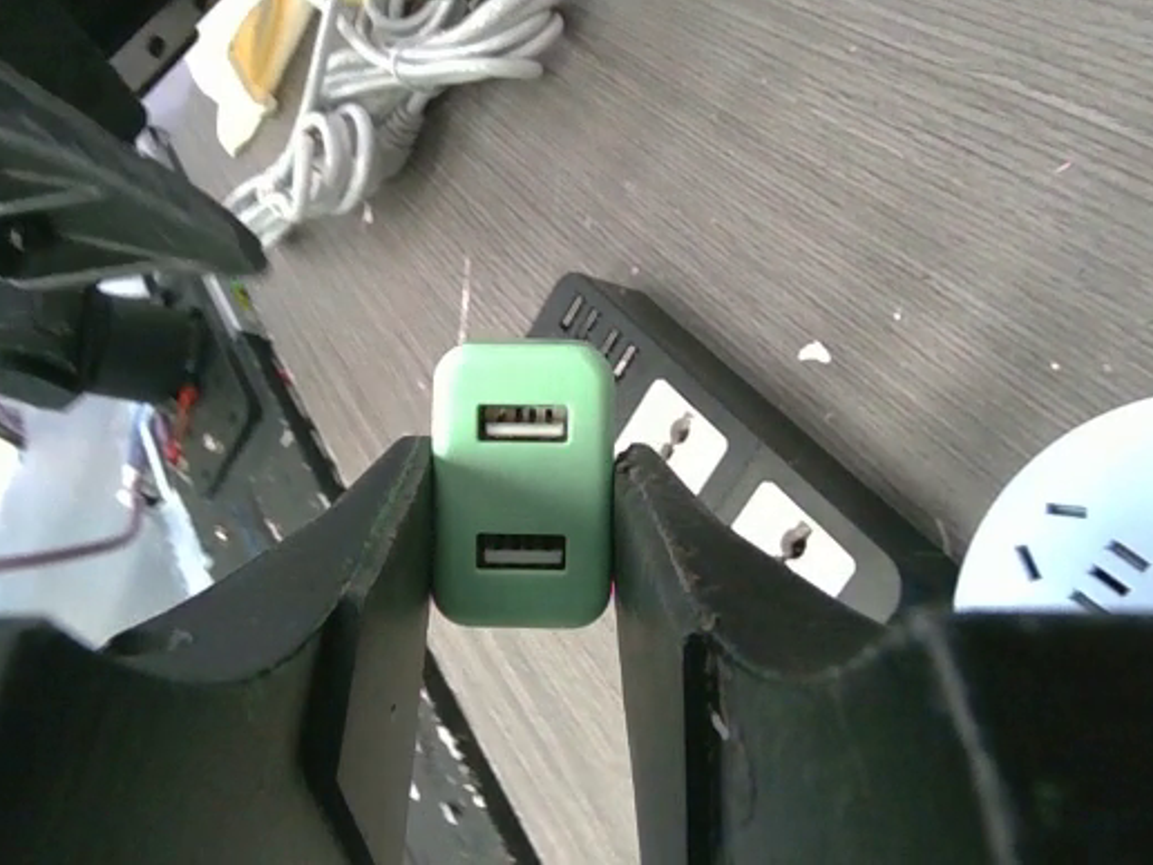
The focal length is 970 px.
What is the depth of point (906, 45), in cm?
28.4
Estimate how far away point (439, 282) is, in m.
0.439
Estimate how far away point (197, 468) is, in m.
0.569
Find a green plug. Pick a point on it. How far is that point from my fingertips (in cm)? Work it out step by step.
Where the fingertips would meet: pixel (520, 458), depth ~ 14.9 cm
Green plug: pixel (521, 450), depth ~ 13.4 cm
Ahead = object depth - fingertip depth = 13.4 - 14.9 = -1.5 cm
Right of the fingertips ~ 0.0 cm
Down from the fingertips ~ -0.3 cm
Distance = sqrt(ahead**2 + right**2 + down**2) = sqrt((-1.5)**2 + 0.0**2 + (-0.3)**2) = 1.5 cm
